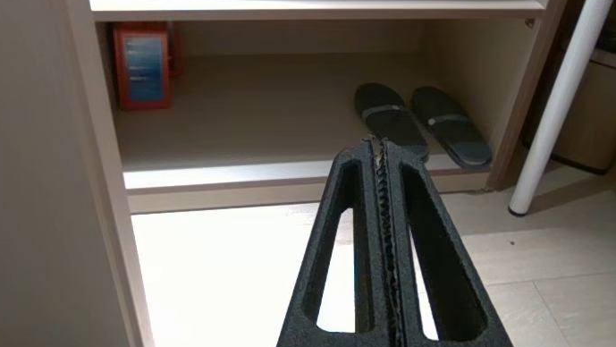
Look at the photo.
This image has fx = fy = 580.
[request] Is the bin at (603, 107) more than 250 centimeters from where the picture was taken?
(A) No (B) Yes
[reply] (A)
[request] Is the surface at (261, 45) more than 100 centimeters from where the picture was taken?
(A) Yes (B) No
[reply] (A)
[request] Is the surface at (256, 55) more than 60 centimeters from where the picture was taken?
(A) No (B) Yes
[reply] (B)
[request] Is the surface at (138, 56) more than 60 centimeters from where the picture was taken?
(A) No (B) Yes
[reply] (B)
